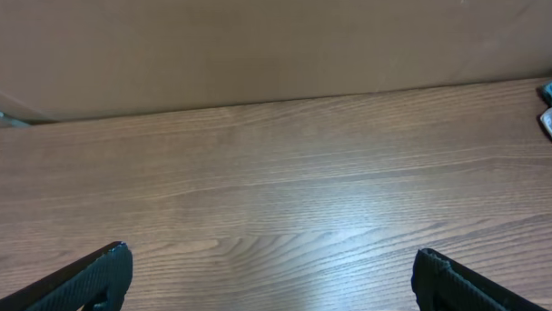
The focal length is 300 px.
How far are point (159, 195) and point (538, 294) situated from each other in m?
0.617

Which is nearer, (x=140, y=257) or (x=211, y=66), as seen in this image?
(x=211, y=66)

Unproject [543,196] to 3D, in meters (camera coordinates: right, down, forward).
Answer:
(0.442, 0.068, 0.486)

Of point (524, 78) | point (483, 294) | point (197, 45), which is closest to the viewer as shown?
point (483, 294)

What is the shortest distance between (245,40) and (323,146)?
0.238m

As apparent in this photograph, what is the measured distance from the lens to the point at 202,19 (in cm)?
35.8

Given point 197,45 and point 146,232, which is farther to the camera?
point 146,232

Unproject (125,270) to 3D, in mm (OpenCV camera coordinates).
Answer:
(-48, 36, 93)

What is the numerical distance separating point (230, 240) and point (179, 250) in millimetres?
86

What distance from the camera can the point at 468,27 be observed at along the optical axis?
0.408m

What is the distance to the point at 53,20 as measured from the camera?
347 millimetres

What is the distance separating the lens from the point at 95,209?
522 millimetres

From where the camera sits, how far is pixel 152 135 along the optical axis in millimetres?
572

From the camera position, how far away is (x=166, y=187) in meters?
0.530

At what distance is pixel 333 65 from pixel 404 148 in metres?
0.199

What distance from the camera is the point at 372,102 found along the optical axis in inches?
22.46

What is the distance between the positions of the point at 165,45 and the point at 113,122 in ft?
0.883

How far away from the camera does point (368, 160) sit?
1.731ft

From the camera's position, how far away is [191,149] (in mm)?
555

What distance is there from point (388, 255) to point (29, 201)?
63.9 centimetres

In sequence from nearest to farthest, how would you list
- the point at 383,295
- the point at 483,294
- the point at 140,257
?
1. the point at 483,294
2. the point at 383,295
3. the point at 140,257

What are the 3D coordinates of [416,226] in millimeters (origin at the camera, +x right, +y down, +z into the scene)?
(228, 116, 480)

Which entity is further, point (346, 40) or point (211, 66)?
point (211, 66)
